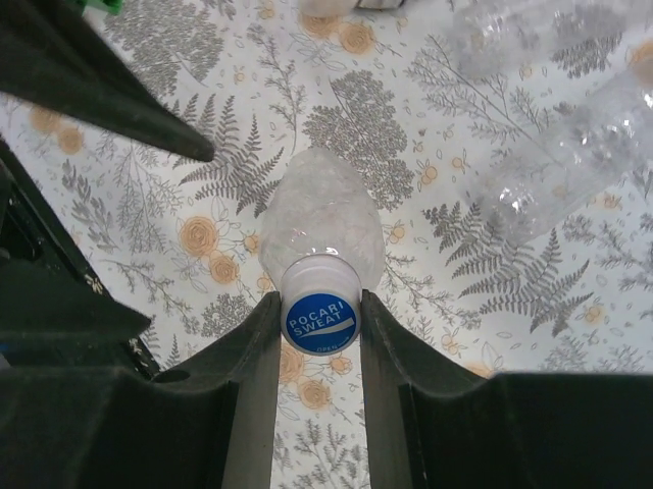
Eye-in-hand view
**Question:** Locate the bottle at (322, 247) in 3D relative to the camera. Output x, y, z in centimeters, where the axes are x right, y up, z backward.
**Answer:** (-0.2, 0.1, -16.2)

